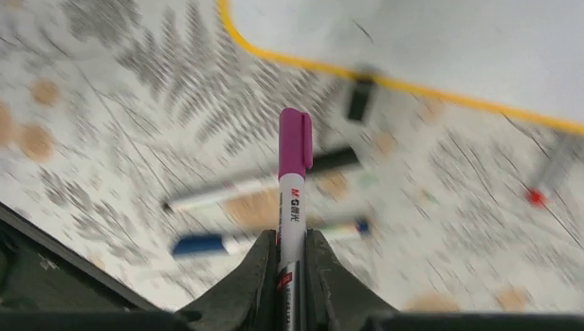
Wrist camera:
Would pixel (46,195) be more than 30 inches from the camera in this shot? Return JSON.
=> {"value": false}
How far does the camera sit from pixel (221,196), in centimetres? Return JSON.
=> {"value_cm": 27.8}
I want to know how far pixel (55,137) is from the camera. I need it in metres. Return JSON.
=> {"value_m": 0.306}
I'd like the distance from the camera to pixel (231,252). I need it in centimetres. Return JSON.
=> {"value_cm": 28.8}
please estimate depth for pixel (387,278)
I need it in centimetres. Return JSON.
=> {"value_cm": 27.3}
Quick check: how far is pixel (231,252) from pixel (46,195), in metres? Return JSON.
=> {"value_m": 0.154}
